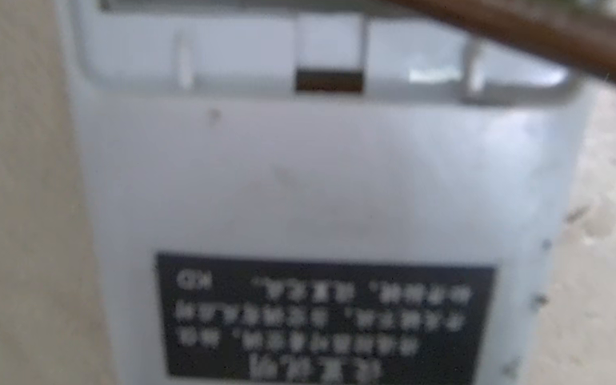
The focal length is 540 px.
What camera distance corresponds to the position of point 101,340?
3.64 inches

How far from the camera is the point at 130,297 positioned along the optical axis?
62mm

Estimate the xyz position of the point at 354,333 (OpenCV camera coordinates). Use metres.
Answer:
(0.005, 0.015, 0.063)

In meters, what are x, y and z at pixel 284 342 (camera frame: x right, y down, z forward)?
(-0.003, 0.016, 0.064)

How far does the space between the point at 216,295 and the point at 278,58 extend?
26mm

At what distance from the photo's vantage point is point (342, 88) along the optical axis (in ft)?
0.172

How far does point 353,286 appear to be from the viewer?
0.197ft

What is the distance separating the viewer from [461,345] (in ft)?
0.210

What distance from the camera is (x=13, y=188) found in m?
0.079

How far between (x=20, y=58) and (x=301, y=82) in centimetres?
4.1

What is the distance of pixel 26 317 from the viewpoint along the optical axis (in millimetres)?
90

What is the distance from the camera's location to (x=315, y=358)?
0.065 meters
